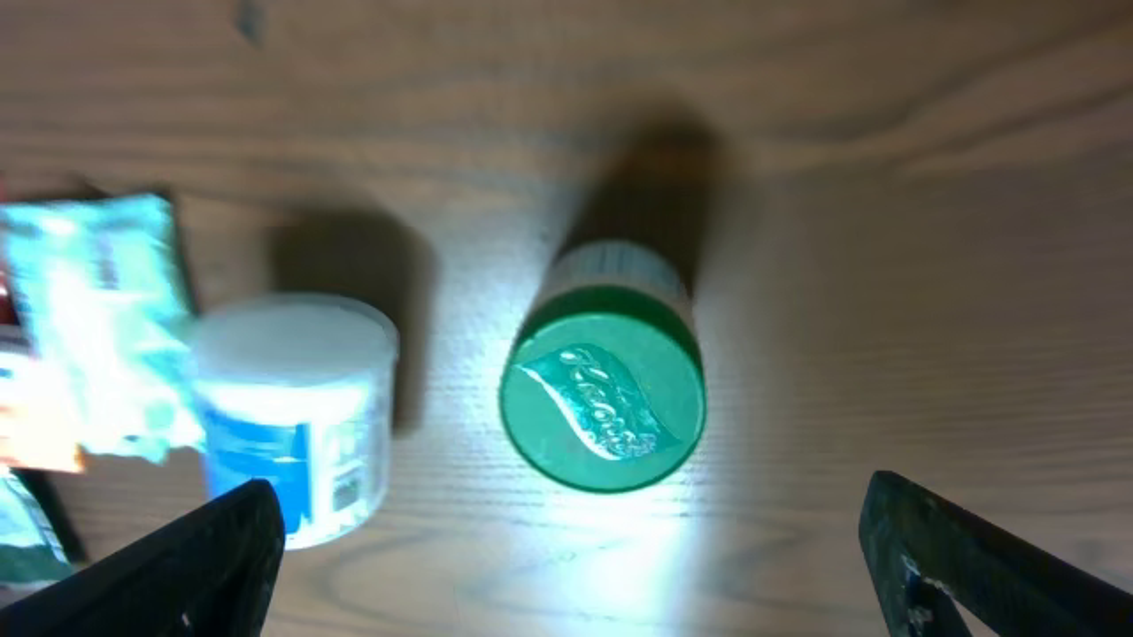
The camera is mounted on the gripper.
Q1. Tell me the coordinates of the green packet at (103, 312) in the camera's frame of reference, where the axes are x right, y down, z forward, in inches.
A1. [-8.4, -0.1, 10.4]

